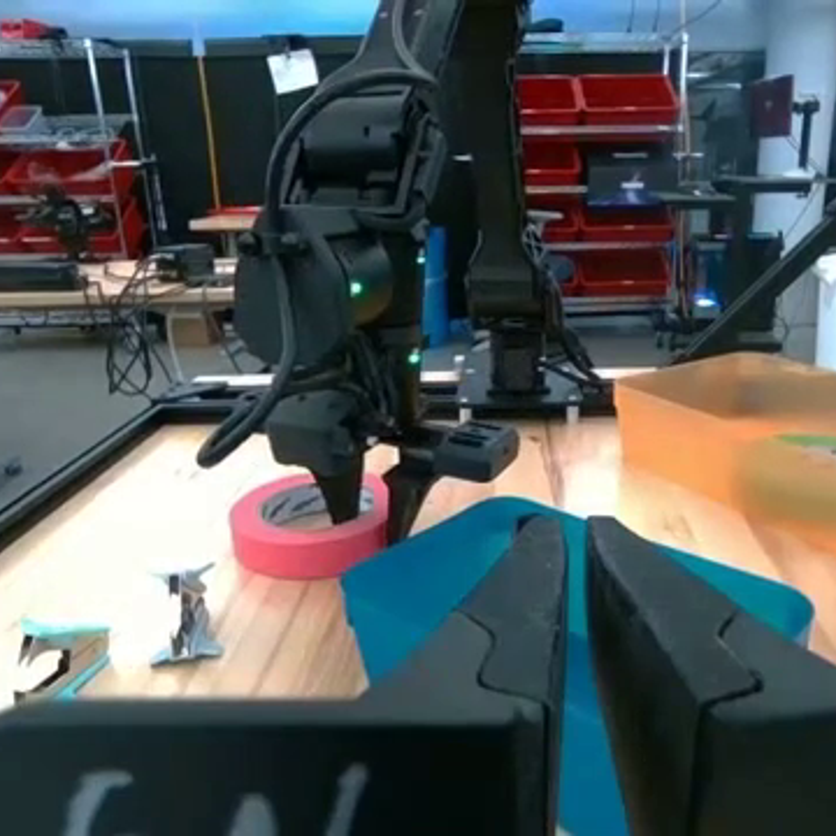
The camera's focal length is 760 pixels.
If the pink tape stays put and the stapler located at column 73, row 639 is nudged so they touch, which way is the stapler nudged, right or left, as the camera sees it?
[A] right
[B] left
A
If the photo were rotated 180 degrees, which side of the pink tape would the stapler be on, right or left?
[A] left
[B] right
B
